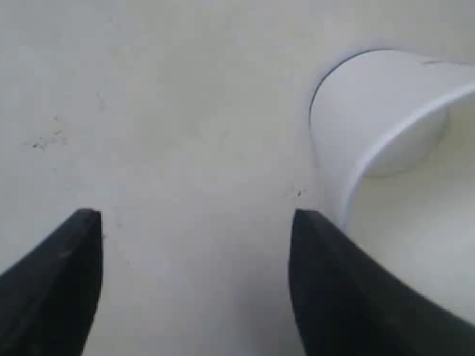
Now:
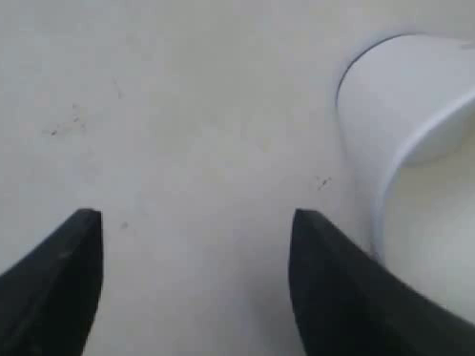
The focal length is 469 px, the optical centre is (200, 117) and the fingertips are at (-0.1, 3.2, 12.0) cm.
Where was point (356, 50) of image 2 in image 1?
[328, 64]
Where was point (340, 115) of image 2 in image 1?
[313, 127]
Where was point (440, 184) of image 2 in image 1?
[404, 196]
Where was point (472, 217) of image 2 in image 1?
[434, 229]
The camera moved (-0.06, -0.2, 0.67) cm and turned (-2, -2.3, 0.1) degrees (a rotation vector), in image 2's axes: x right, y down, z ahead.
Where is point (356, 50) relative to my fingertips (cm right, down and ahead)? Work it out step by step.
In image 1: (328, 64)
Lens distortion: small
Corrected for the turn = (328, 64) rotated by (2, 2.3, -0.1) degrees = (349, 46)
Parallax in x = 349 − 356 = -7 px, too small to triangulate
Depth ≈ 17.5 cm
Right of the camera = (x − centre x) × depth / focal length = (356 − 200) × 17.5 / 469 = 5.8 cm
Down from the camera = (y − centre y) × depth / focal length = (50 − 117) × 17.5 / 469 = -2.5 cm
Offset = (right, down, depth) − fingertips = (5.8, -2.5, 17.5) − (-0.1, 3.2, 12.0) = (5.9, -5.7, 5.5) cm
Between the fingers? no
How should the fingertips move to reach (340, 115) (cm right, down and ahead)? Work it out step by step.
In image 1: (313, 127)
Lens distortion: small
Corrected for the turn = (313, 127) rotated by (2, 2.3, -0.1) degrees = (333, 110)
Parallax in x = 333 − 340 = -7 px, too small to triangulate
Depth ≈ 17.4 cm
Right of the camera = (x − centre x) × depth / focal length = (340 − 200) × 17.4 / 469 = 5.2 cm
Down from the camera = (y − centre y) × depth / focal length = (115 − 117) × 17.4 / 469 = -0.1 cm
Offset = (right, down, depth) − fingertips = (5.2, -0.1, 17.4) − (-0.1, 3.2, 12.0) = (5.3, -3.3, 5.4) cm
Between the fingers? no
